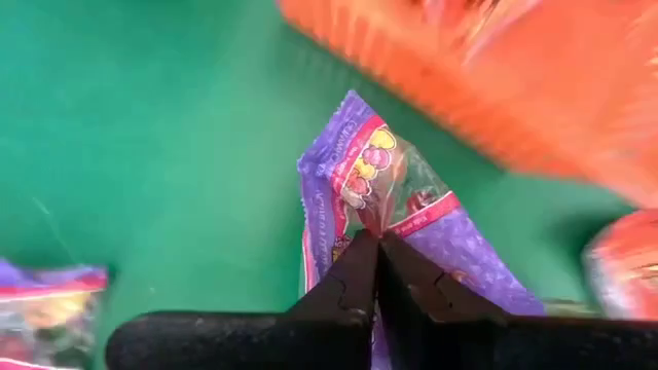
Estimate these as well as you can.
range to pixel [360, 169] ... 10 cm
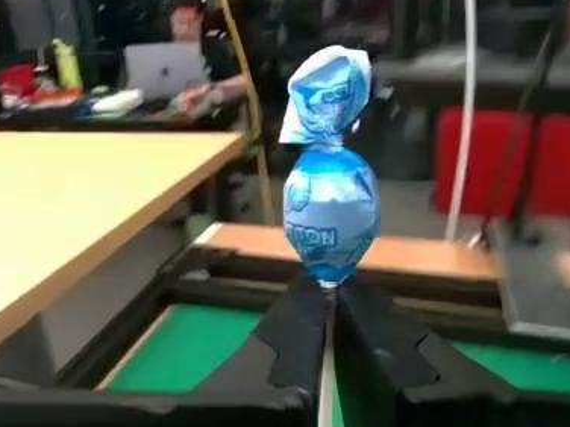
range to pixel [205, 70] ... 206 cm
